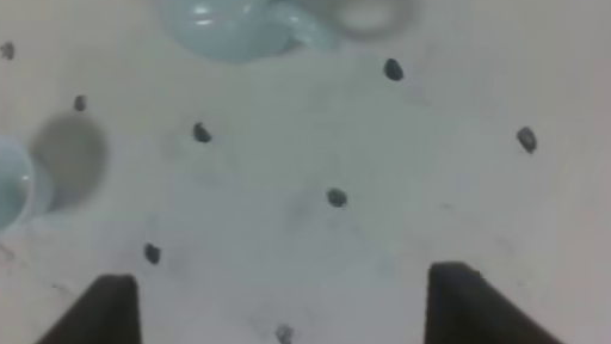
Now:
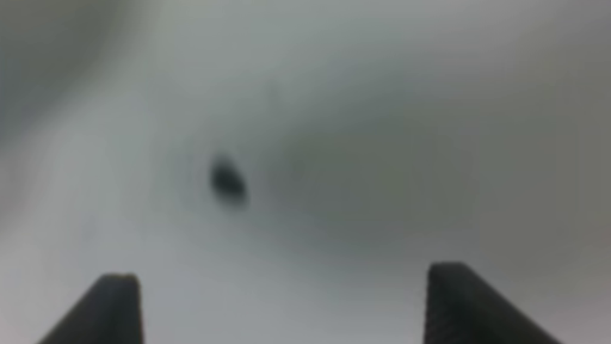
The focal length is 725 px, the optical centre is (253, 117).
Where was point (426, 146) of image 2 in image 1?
[497, 73]
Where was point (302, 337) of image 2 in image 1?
[427, 174]
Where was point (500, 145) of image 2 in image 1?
[540, 71]
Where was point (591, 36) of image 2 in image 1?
[593, 11]
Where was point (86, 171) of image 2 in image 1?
[318, 90]
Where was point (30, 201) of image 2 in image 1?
[290, 105]
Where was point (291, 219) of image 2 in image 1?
[422, 113]
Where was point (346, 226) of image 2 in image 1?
[452, 116]
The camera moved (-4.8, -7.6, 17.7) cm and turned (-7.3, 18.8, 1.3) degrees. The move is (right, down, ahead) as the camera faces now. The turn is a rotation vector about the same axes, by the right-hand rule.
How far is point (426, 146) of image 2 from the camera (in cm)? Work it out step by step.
Match in image 1: (497, 73)
Lens distortion: small
Corrected for the turn = (497, 73) rotated by (7.3, -18.8, -1.3) degrees = (250, -20)
Parallax in x = 250 − 426 = -176 px
Pixels from centre = 250 − 253 = -3 px
Depth = (focal length × move right − pixels from centre × move ahead) ÷ parallax = (725 × (-4.8) − (-3) × 17.7) ÷ (-176) = (-3480 − (-53.1)) ÷ (-176) = -3426.9 ÷ (-176) = 19.5 cm
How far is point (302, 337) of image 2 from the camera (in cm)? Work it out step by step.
Match in image 1: (427, 174)
Lens distortion: small
Corrected for the turn = (427, 174) rotated by (7.3, -18.8, -1.3) degrees = (185, 79)
Parallax in y = 79 − 337 = -258 px
Pixels from centre = 79 − 117 = -38 px
Depth = (focal length × move down − pixels from centre × move ahead) ÷ parallax = (725 × (-7.6) − (-38) × 17.7) ÷ (-258) = (-5510 − (-672.6)) ÷ (-258) = -4837.4 ÷ (-258) = 18.7 cm
